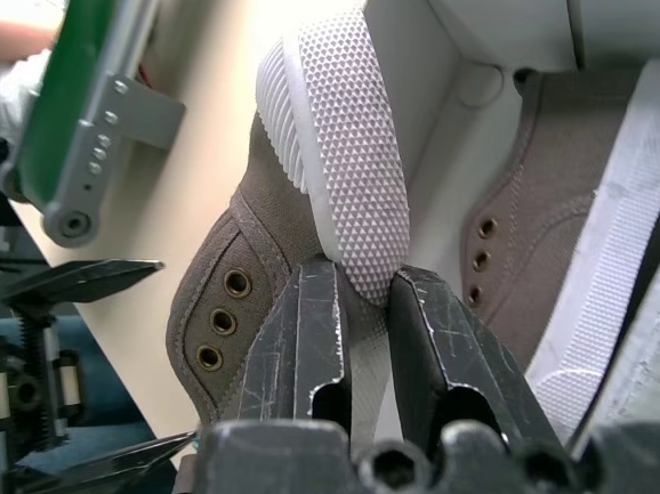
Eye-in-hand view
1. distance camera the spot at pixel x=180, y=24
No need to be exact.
35cm
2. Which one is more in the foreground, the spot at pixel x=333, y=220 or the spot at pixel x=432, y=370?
The spot at pixel x=432, y=370
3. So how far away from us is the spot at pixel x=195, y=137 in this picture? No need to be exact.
33cm
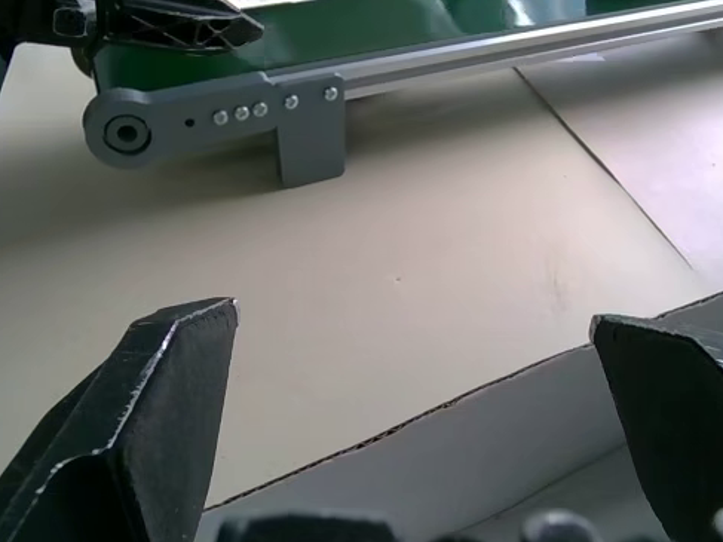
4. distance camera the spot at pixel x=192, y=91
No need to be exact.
29cm
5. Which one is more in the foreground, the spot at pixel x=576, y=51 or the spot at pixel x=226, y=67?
The spot at pixel x=226, y=67
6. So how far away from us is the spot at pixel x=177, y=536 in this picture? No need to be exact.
7cm
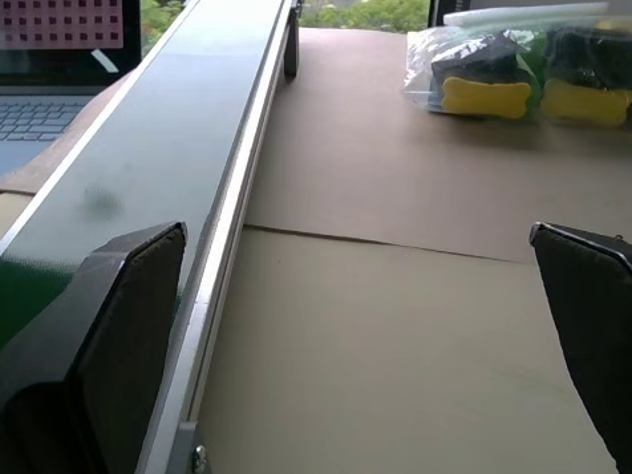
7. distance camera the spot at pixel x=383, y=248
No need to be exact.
31cm
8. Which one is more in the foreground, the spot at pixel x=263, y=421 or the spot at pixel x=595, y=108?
The spot at pixel x=263, y=421
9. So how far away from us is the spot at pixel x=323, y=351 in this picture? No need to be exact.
25cm
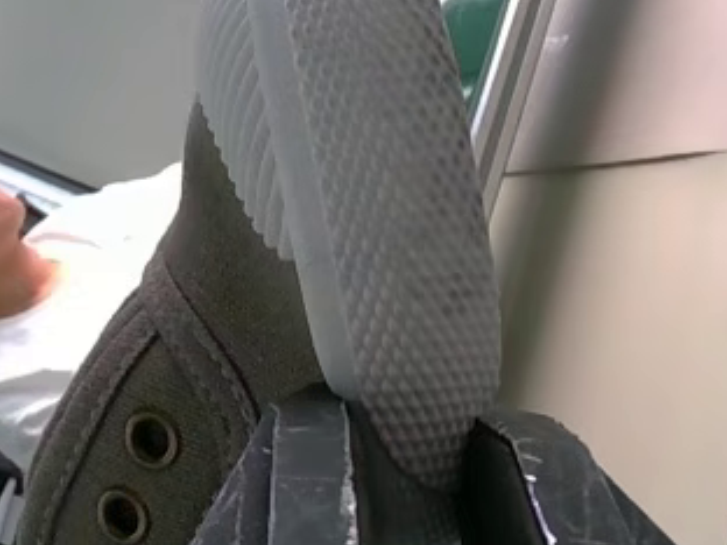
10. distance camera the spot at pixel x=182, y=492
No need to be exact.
12cm
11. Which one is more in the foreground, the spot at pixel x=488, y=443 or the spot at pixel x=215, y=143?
The spot at pixel x=488, y=443
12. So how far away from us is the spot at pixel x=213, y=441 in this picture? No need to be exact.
12cm
